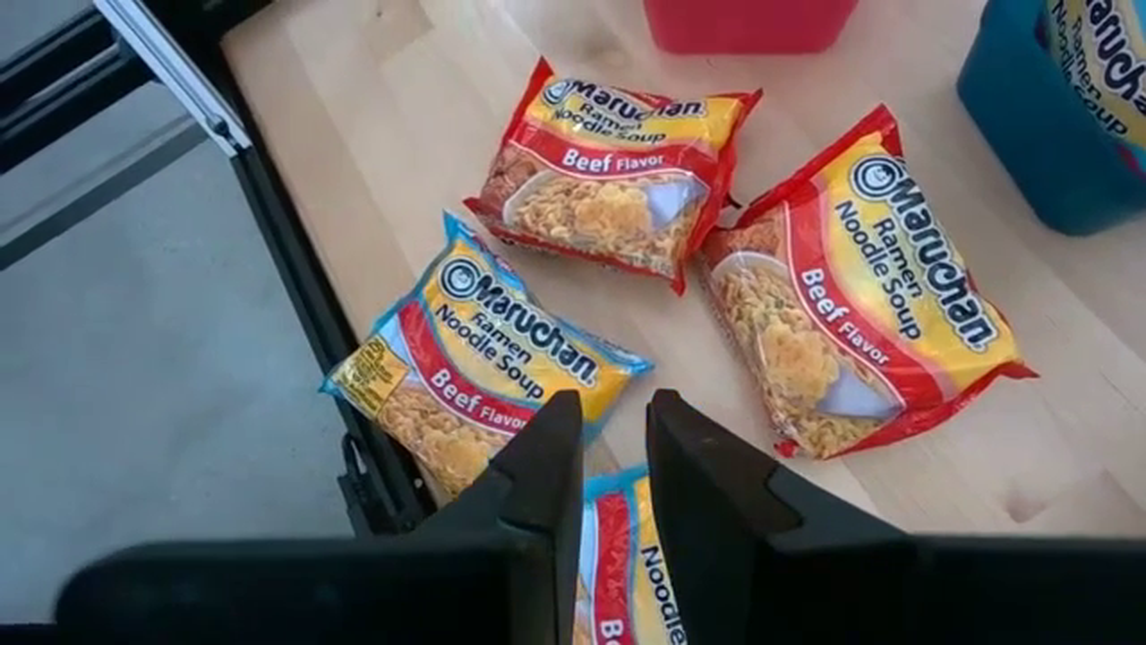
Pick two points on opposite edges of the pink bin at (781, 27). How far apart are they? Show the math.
Actual span ≈ 10.7 cm
Edge pixels: (650, 26), (842, 26)
Apparent span = 842 - 650 = 192 px
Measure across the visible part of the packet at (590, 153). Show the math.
Actual span ≈ 12.8 cm
Edge pixels: (506, 129), (726, 194)
Apparent span = √((726 - 506)² + (194 - 129)²) = 229 px
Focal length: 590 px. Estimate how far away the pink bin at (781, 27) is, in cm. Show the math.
Depth = focal length × actual span / apparent span = 590 × 10.7 / 192 = 32.9 cm
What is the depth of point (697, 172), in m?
0.291
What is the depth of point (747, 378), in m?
0.302
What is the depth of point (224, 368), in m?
1.370
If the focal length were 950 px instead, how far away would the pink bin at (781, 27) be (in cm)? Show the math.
Depth = focal length × actual span / apparent span = 950 × 10.7 / 192 = 52.9 cm
